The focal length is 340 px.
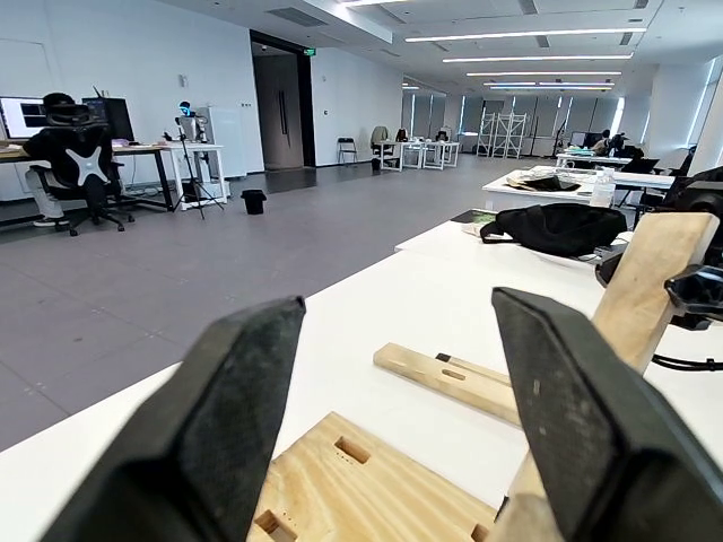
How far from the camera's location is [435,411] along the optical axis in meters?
0.379

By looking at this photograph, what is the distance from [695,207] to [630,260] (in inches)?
2.68

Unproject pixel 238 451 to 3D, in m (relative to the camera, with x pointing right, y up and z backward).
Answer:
(-0.026, -0.030, -0.064)

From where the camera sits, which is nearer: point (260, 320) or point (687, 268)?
point (260, 320)

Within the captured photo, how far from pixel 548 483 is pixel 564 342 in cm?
3.2

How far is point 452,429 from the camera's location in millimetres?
358

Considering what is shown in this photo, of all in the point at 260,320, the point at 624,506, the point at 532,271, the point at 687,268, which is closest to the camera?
the point at 624,506

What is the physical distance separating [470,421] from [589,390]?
34.3 cm

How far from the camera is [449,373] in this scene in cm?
41.4

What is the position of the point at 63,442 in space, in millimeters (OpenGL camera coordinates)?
(-299, -146, -324)

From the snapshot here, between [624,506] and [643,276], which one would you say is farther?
[643,276]

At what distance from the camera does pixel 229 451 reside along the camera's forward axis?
61 mm

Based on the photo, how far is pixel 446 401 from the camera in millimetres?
393

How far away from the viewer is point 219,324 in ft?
0.235

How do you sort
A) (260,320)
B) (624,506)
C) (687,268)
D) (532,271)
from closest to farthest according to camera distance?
(624,506) → (260,320) → (687,268) → (532,271)

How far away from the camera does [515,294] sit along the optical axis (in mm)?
85

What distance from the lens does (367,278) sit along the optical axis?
705mm

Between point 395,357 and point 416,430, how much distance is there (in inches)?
4.21

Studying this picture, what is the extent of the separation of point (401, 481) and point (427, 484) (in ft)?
0.067

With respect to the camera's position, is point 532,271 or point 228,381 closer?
point 228,381

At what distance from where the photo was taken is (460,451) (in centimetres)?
33.3

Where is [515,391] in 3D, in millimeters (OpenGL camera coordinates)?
(35, -26, -86)

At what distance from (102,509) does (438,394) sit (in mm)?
388
